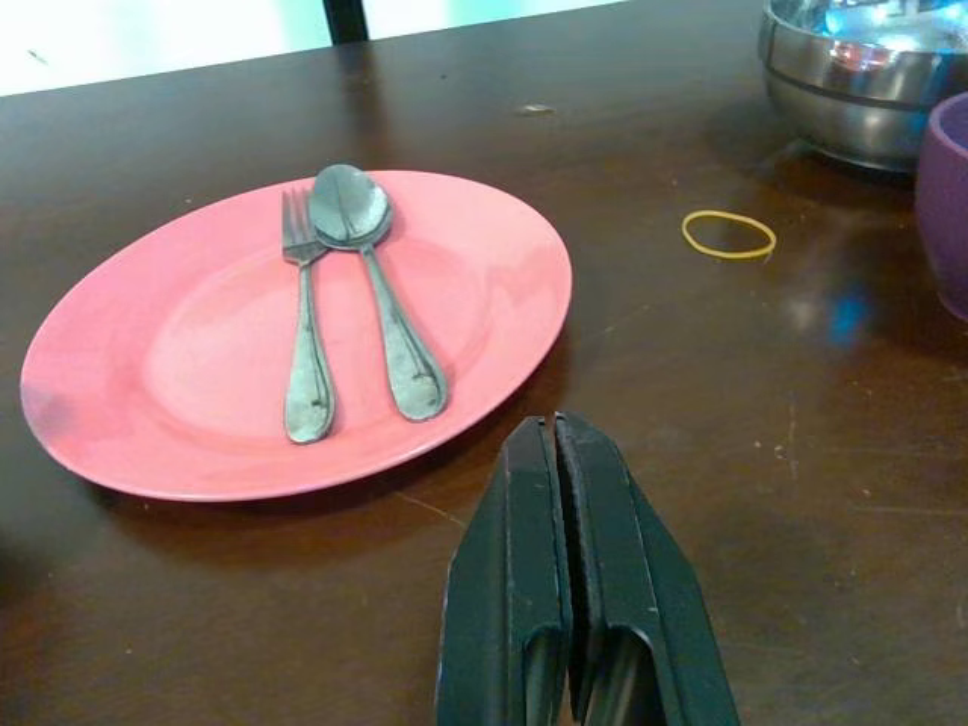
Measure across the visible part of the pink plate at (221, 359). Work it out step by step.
Actual size ~ 21.0 cm
Edge pixels: (26, 418), (568, 256)
Size in pixels = sqrt((568 - 26)**2 + (418 - 256)**2) = 566 px
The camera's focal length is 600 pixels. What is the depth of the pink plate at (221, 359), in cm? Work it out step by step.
Depth = focal length * actual size / size in pixels = 600 * 21.0 / 566 = 22.3 cm
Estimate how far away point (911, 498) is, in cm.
18.2
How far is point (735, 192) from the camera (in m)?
0.33
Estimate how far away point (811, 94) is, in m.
0.31
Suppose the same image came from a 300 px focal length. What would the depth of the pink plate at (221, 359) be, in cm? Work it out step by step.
Depth = focal length * actual size / size in pixels = 300 * 21.0 / 566 = 11.1 cm
